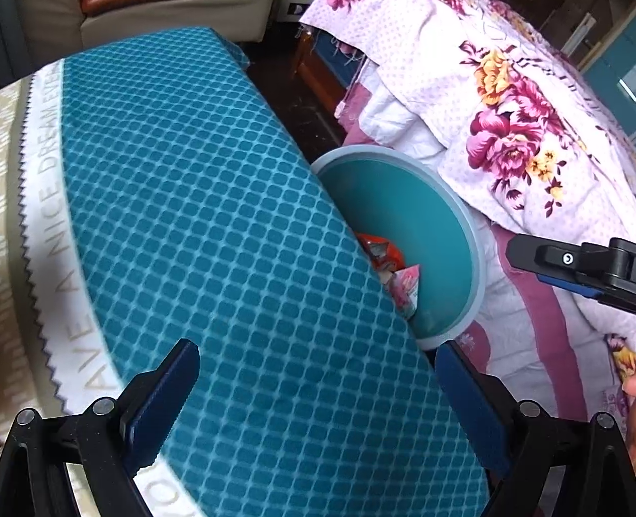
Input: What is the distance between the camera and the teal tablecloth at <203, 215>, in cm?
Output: 20 centimetres
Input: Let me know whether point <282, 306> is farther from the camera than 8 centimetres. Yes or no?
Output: yes
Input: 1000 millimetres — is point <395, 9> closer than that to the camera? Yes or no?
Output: yes
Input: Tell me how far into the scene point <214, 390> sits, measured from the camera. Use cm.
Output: 16 centimetres
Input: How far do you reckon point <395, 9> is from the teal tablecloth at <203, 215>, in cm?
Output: 52 centimetres
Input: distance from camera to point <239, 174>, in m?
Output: 0.22 metres
